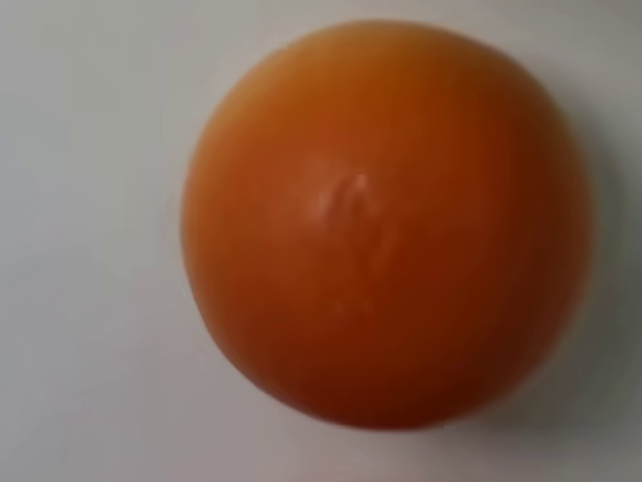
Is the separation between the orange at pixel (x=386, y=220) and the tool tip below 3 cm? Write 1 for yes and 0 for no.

0

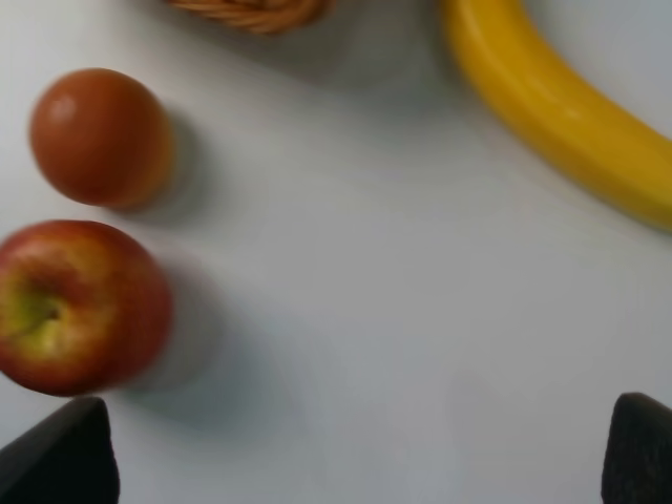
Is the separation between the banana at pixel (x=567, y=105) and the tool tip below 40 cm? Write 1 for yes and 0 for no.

1

